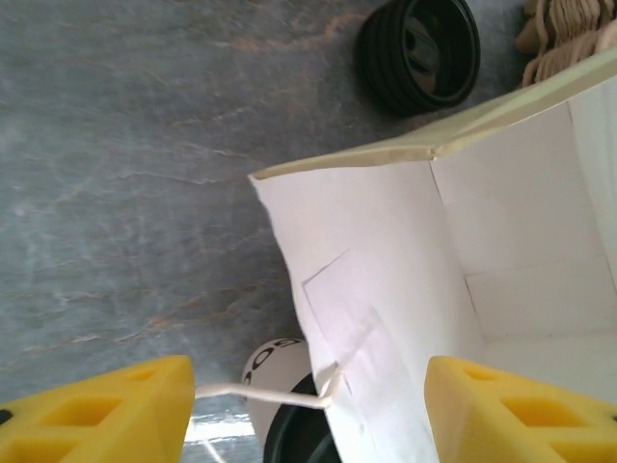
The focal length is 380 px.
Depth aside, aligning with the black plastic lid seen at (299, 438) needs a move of 4mm left and 80mm down.
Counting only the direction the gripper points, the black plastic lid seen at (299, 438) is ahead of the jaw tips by 39mm.
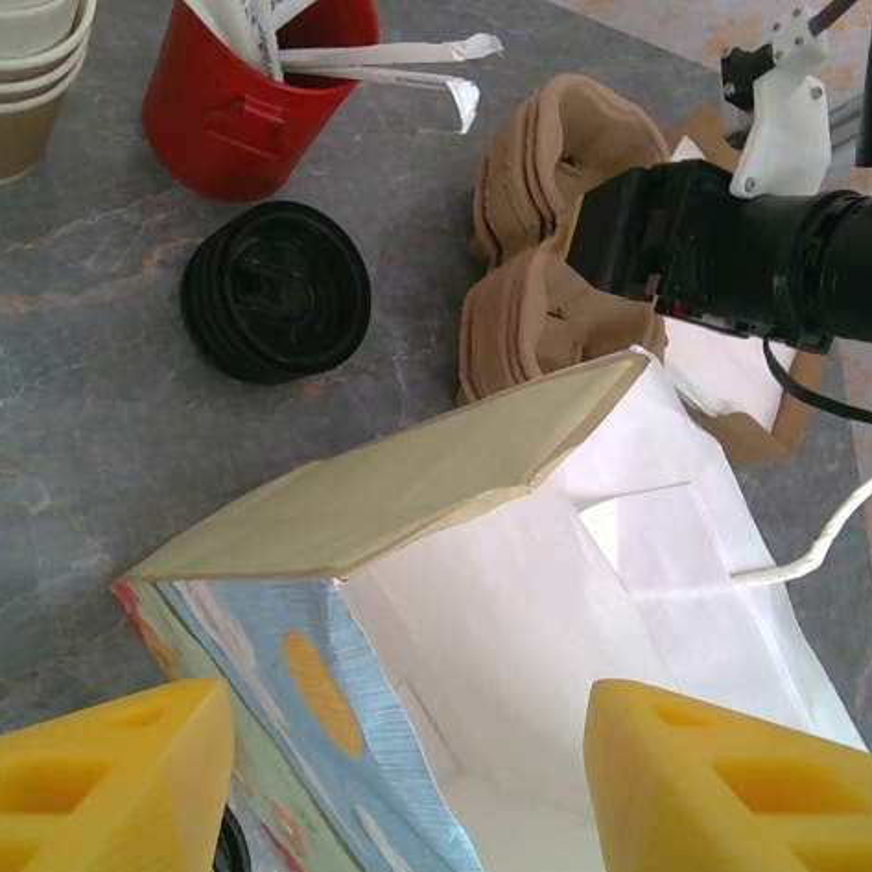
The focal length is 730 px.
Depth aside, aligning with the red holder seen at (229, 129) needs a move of 89mm left and 57mm up.
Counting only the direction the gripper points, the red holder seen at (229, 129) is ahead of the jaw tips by 315mm.
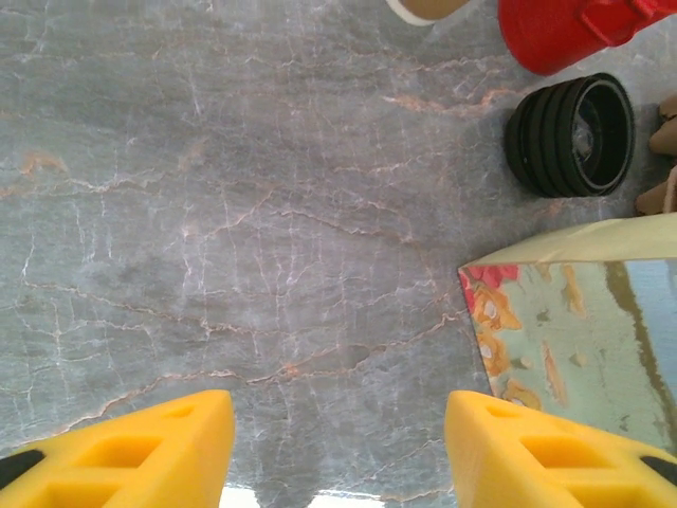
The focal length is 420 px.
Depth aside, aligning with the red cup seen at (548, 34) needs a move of 163mm right and 87mm up.
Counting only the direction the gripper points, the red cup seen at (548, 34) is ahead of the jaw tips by 299mm.
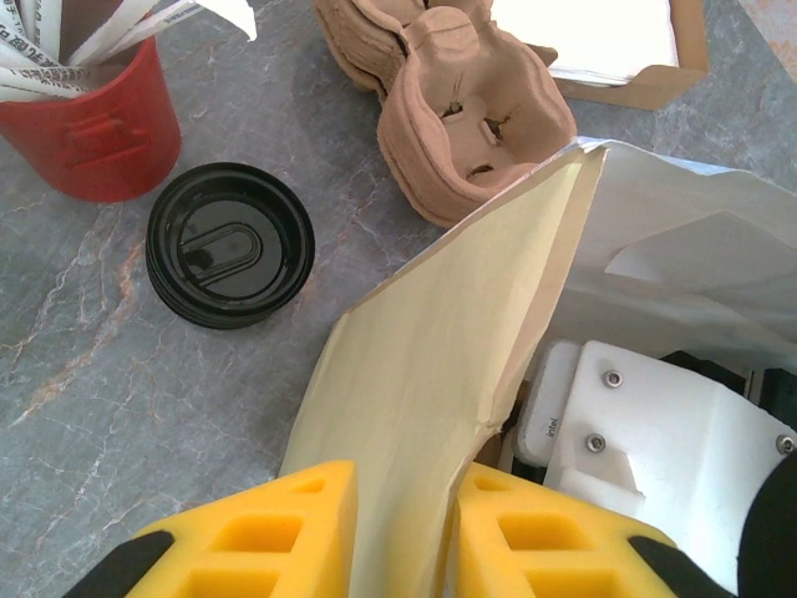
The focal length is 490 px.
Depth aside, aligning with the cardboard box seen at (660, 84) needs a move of 220mm right and 58mm up.
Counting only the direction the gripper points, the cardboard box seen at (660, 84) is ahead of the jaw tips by 385mm.
